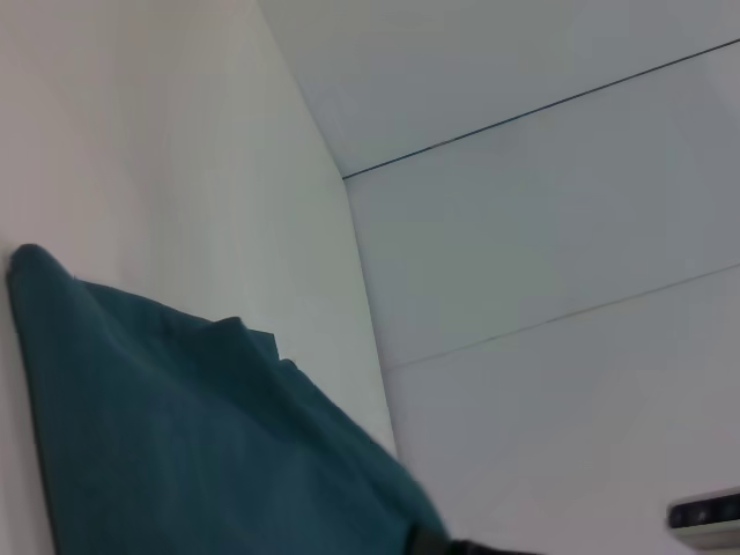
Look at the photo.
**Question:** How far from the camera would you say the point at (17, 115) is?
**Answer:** roughly 30.6 centimeters

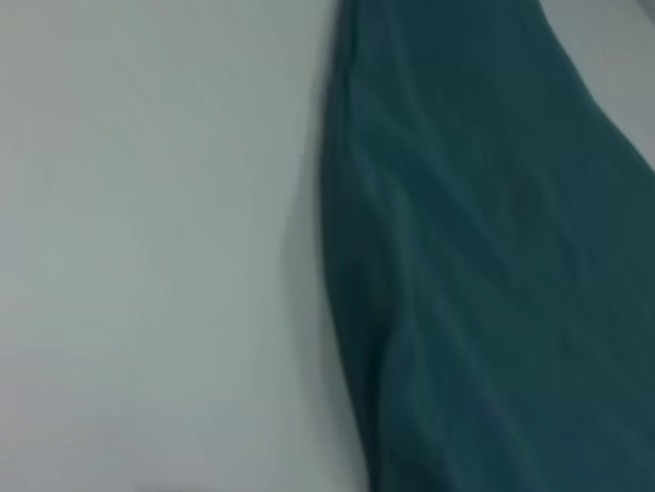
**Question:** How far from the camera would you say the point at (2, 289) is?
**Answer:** roughly 22.8 centimeters

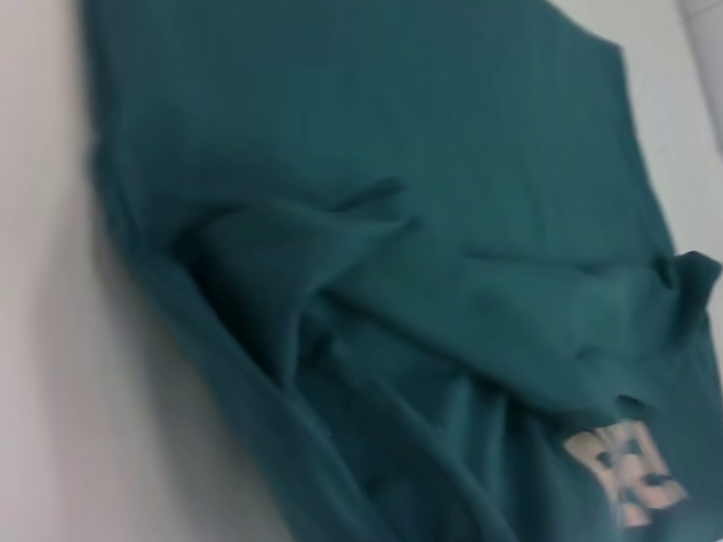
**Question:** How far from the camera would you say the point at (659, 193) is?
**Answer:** roughly 64.7 centimeters

